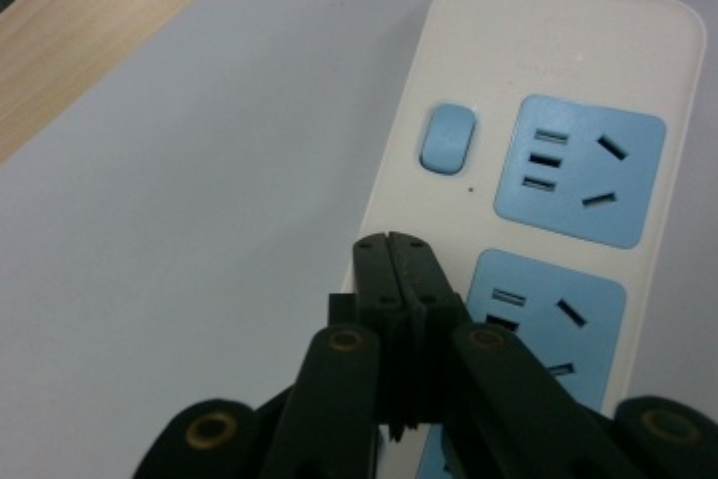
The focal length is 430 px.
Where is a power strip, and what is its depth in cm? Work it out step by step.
Pixel: (533, 150)
Edges: (385, 149), (666, 213)
Size in pixels = √((666 − 385)² + (213 − 149)²) = 288 px
Real size ≈ 7.0 cm
Distance = focal length × real size ÷ size in pixels = 430 × 7.0 ÷ 288 = 10.5 cm
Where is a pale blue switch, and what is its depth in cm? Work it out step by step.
Pixel: (451, 122)
Edges: (437, 173), (457, 106)
Size in pixels = √((457 − 437)² + (173 − 106)²) = 70 px
Real size ≈ 1.9 cm
Distance = focal length × real size ÷ size in pixels = 430 × 1.9 ÷ 70 = 11.7 cm
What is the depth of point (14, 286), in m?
0.169
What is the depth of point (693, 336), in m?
0.125
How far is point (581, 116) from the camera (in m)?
0.110
